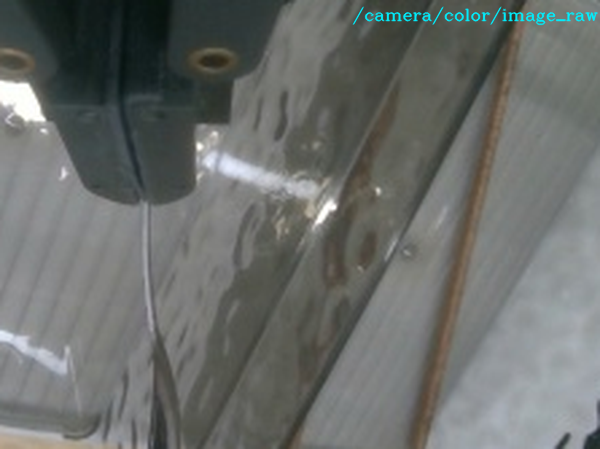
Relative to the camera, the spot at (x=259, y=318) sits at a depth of 0.168 meters.
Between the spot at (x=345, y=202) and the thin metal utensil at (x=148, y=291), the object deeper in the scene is the thin metal utensil at (x=148, y=291).
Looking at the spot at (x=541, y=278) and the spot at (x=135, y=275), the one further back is the spot at (x=541, y=278).
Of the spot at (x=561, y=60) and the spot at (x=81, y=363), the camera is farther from the spot at (x=561, y=60).
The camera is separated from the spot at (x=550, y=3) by 0.255 meters.
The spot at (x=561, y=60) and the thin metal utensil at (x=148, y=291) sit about 0.200 meters from each other.
